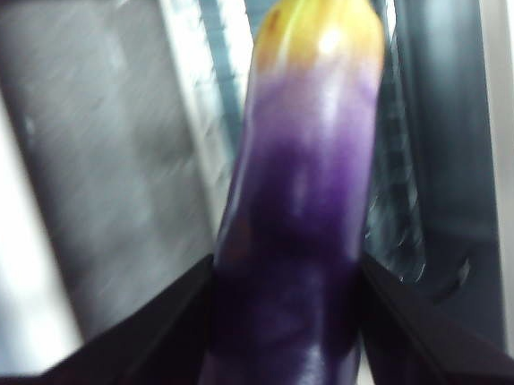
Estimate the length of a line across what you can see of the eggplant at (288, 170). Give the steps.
Real span ≈ 3.3 cm
Edge pixels: (238, 166), (369, 177)
Span in pixels = √((369 − 238)² + (177 − 166)²) = 131 px
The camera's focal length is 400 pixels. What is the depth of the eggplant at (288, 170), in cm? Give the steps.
Depth = focal length × real span ÷ span in pixels = 400 × 3.3 ÷ 131 = 10.1 cm
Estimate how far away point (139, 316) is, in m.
0.085
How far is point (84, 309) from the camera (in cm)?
23.6
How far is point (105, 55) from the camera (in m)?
0.238
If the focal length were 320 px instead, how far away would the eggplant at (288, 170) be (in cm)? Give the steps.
Depth = focal length × real span ÷ span in pixels = 320 × 3.3 ÷ 131 = 8.1 cm
